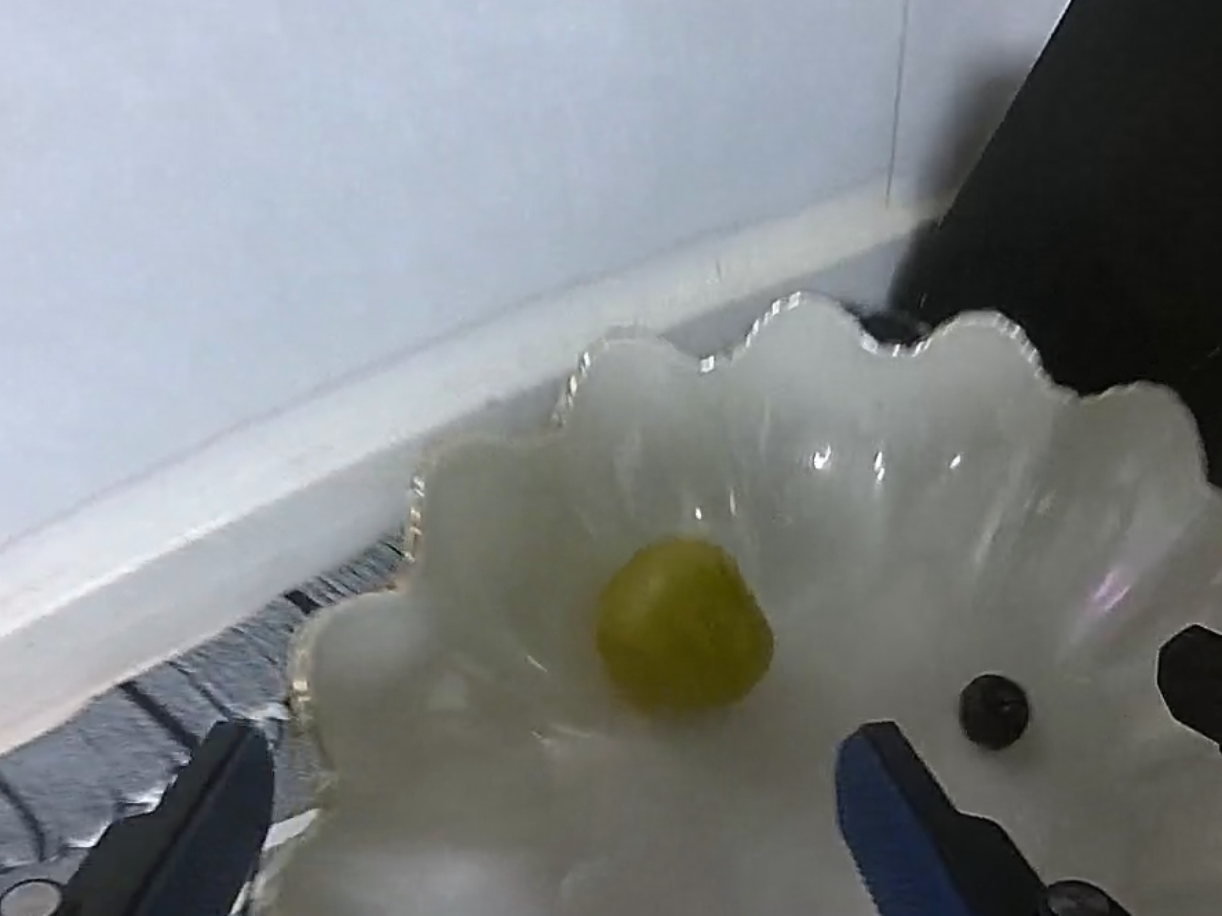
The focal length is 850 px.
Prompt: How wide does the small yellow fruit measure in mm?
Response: approx. 43 mm

